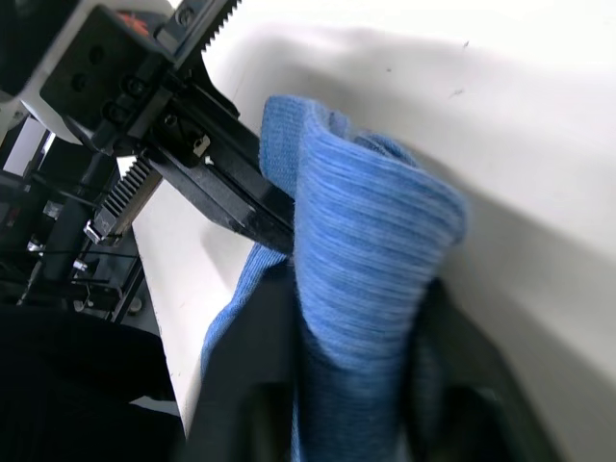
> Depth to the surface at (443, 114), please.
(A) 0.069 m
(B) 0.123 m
B
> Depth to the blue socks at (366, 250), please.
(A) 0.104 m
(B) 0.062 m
B
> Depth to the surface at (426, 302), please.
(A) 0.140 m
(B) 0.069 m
B
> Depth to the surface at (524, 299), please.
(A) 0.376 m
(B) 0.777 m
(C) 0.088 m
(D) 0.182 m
C
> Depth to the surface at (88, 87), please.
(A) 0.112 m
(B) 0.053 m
A
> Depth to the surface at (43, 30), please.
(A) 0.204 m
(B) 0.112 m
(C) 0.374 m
B
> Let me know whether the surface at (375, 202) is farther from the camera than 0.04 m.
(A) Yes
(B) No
A
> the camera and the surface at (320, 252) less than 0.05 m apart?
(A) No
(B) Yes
A
